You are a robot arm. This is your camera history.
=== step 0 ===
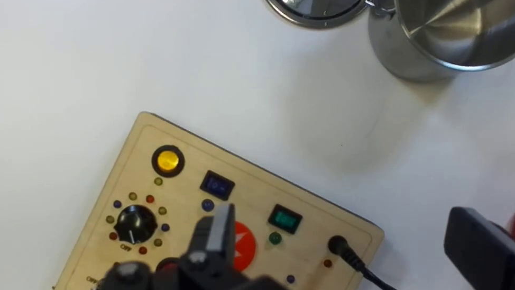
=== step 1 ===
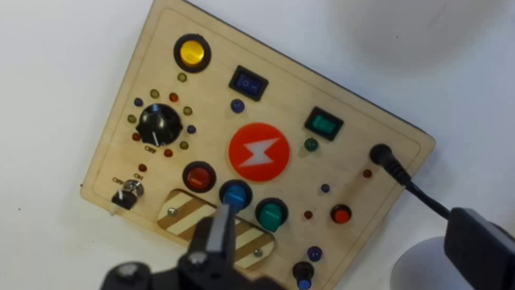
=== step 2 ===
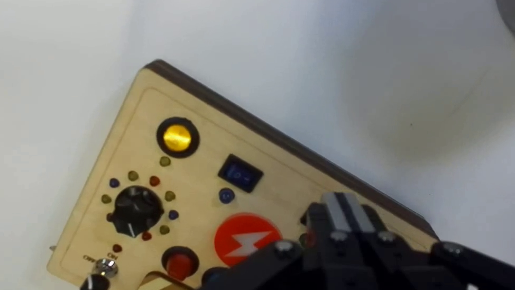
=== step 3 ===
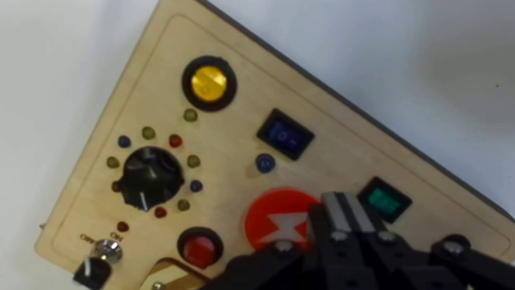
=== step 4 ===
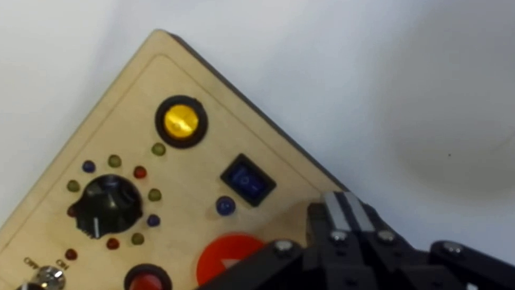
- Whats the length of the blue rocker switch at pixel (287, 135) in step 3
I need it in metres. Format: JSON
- {"estimate_m": 0.02}
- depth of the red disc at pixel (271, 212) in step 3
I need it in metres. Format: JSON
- {"estimate_m": 0.18}
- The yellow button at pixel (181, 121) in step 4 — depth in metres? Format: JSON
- {"estimate_m": 0.16}
